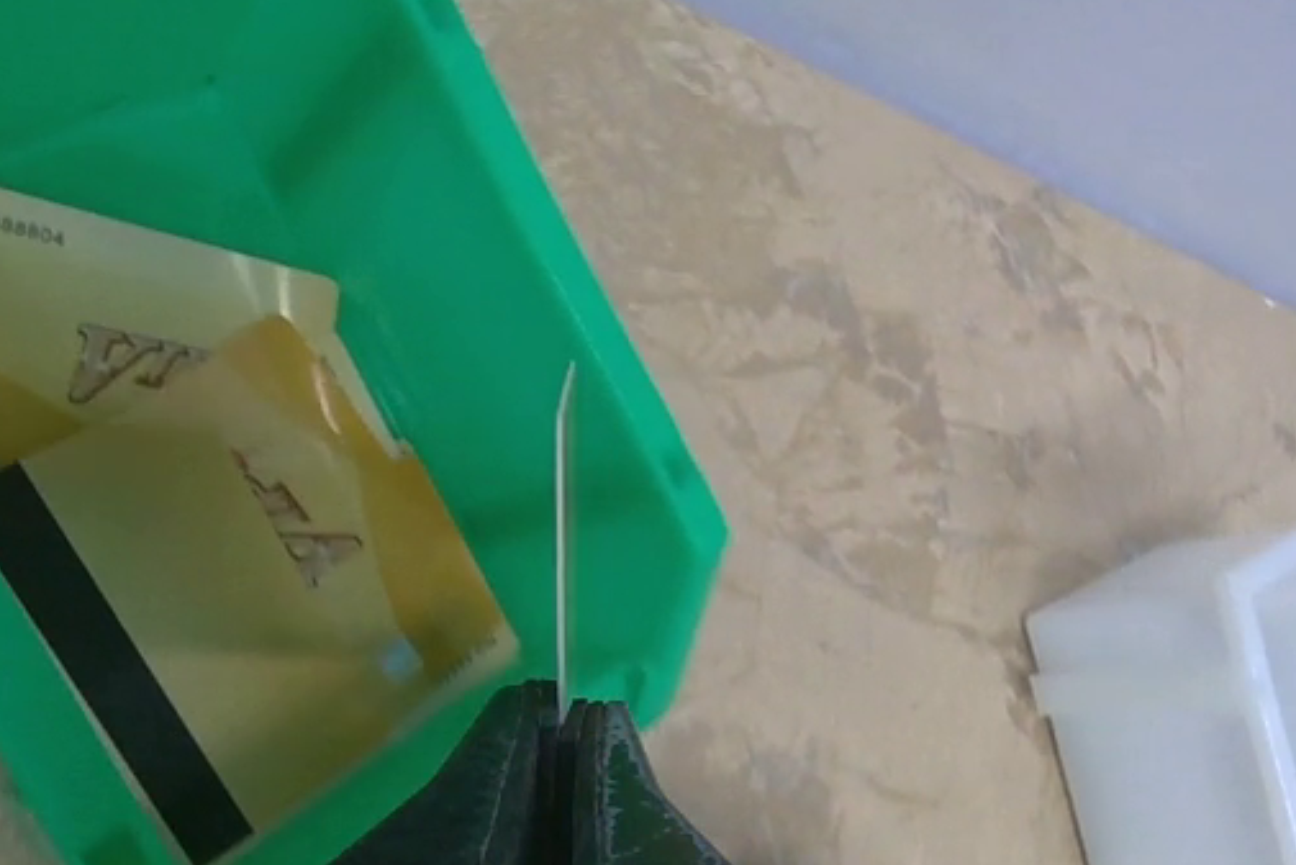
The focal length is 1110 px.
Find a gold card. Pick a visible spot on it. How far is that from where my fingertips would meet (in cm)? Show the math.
Where the fingertips would meet: pixel (567, 715), depth ≈ 14.8 cm
Gold card: pixel (234, 558), depth ≈ 22.4 cm
Forward = object depth − fingertip depth = 22.4 − 14.8 = 7.6 cm
Right of the fingertips ≈ -7.1 cm
Down from the fingertips ≈ -1.9 cm
Straight-line distance = √(forward² + right² + down²) = √(7.6² + (-7.1)² + (-1.9)²) = 10.6 cm
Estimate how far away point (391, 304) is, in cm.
23.3
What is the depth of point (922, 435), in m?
0.37
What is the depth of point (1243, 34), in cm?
34.9
